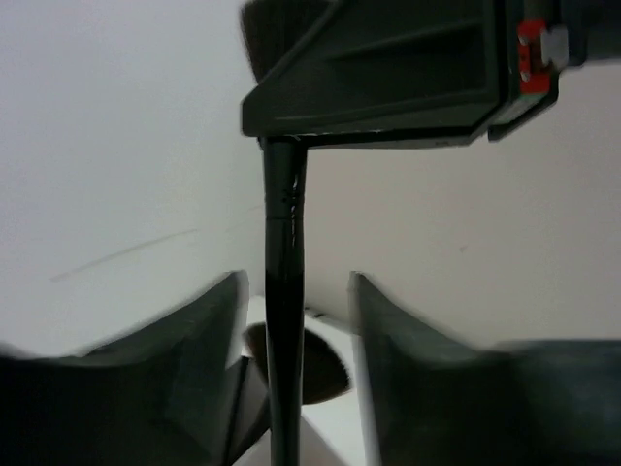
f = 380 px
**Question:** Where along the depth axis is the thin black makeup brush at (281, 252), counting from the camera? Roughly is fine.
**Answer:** about 124 millimeters

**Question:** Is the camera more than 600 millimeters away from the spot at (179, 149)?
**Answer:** nope

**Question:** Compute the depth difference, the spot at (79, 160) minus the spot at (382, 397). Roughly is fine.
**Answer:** about 266 millimeters

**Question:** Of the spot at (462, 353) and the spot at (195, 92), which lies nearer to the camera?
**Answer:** the spot at (462, 353)

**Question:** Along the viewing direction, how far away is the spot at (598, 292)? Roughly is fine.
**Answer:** about 416 millimeters

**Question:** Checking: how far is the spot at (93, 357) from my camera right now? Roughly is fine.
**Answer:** about 66 millimeters

